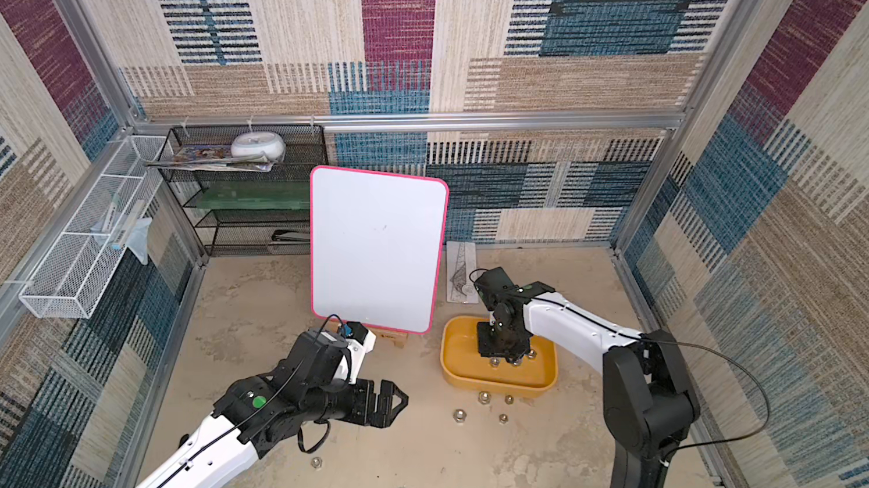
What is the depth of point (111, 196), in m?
0.834
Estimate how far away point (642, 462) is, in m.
0.550
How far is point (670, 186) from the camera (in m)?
1.046
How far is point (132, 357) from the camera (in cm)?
95.8
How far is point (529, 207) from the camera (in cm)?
117.2
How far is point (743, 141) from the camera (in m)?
0.827
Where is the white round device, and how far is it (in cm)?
(266, 145), 90.3 cm
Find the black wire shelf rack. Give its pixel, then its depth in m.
(245, 187), 1.084 m
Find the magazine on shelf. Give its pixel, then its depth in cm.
(206, 158), 93.3 cm
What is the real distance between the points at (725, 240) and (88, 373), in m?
1.257
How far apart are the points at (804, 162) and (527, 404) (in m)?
0.628
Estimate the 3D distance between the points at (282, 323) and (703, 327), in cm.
94.4
